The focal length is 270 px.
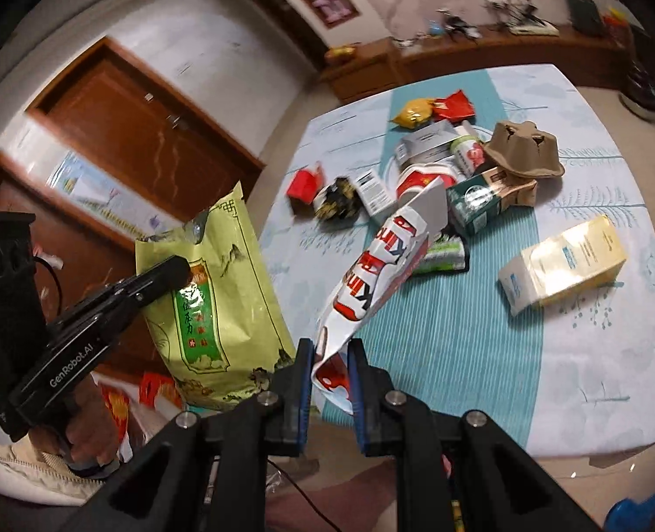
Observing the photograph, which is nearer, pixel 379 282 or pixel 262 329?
pixel 379 282

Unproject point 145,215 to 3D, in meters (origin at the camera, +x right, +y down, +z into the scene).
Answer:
(-1.207, -0.347, 1.456)

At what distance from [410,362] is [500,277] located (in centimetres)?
12.3

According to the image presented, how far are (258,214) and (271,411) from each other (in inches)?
76.27

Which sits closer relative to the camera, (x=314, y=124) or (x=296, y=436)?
(x=296, y=436)

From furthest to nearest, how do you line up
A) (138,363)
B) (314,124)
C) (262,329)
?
(138,363), (314,124), (262,329)

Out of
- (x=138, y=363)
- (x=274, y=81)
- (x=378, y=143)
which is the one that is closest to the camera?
(x=378, y=143)

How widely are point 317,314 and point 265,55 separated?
3.125 metres

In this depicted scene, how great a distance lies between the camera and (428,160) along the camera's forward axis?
0.343m

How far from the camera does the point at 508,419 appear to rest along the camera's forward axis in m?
0.166

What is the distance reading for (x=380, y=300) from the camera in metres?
0.105

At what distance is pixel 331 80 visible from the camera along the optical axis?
4.527 feet

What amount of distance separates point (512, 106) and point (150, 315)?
528mm

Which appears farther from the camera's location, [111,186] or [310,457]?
[111,186]

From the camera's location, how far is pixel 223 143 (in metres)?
1.996

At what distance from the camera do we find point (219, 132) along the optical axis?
188.9 centimetres

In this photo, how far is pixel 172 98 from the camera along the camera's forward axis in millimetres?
1533

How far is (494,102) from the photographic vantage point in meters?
0.323

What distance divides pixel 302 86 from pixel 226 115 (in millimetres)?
1268

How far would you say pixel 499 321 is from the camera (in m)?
0.213

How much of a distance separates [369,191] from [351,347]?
27.5 cm

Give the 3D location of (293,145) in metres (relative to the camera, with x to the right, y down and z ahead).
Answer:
(-0.292, -1.047, 2.142)

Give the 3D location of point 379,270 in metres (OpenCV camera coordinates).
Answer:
(0.020, 0.002, 0.104)
